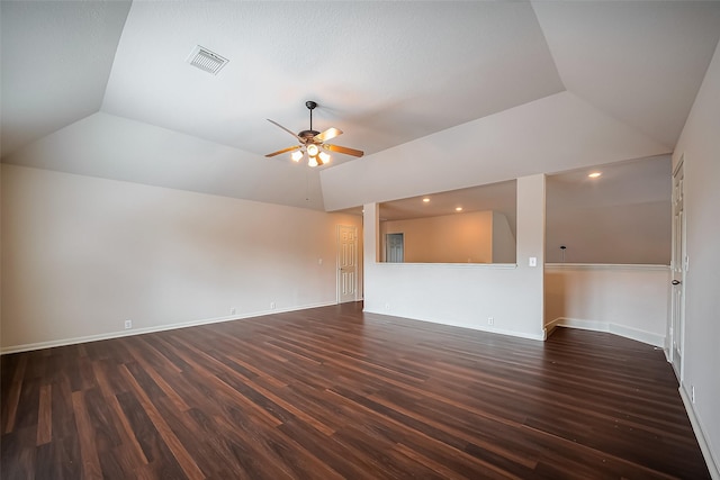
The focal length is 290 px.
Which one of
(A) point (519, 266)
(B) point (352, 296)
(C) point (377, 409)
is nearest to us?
(C) point (377, 409)

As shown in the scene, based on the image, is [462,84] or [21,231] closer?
[462,84]

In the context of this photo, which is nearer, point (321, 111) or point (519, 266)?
point (321, 111)

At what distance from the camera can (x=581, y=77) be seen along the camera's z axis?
8.88 feet

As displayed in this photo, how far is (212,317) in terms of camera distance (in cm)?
582

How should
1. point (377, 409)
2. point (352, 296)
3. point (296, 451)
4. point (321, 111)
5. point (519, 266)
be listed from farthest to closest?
point (352, 296) → point (519, 266) → point (321, 111) → point (377, 409) → point (296, 451)

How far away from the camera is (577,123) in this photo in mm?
3455

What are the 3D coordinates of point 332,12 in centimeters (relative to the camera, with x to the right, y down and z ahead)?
(-20, -163, 210)

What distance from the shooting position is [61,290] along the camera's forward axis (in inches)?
173

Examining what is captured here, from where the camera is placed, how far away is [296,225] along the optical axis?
7254 millimetres

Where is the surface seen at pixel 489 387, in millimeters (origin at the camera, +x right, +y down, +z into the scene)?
(1271, 1441, 2873)

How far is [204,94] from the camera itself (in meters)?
3.26

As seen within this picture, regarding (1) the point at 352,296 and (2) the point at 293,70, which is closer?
(2) the point at 293,70

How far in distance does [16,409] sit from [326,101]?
13.3 feet

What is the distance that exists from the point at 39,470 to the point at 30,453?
0.27 m

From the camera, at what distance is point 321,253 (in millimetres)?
7723

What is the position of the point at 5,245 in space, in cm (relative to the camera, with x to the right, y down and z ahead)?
(-484, 8, 401)

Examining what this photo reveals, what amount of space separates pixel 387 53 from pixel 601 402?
3.56m

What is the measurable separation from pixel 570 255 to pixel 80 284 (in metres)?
10.1

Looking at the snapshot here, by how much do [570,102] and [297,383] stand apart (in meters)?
4.25

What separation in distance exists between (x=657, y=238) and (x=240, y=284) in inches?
353

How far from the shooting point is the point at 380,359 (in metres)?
3.69

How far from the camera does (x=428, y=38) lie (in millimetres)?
2367
